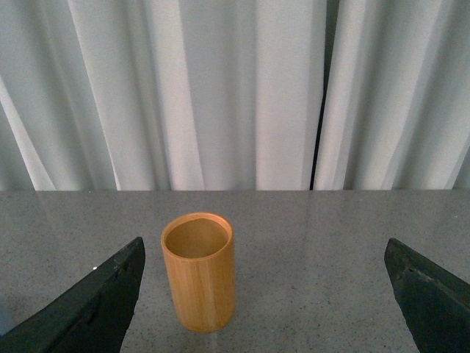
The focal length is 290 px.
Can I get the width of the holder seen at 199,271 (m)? approx. 0.076 m
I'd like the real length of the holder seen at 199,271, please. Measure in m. approx. 0.146 m
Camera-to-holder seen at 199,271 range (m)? approx. 0.304 m
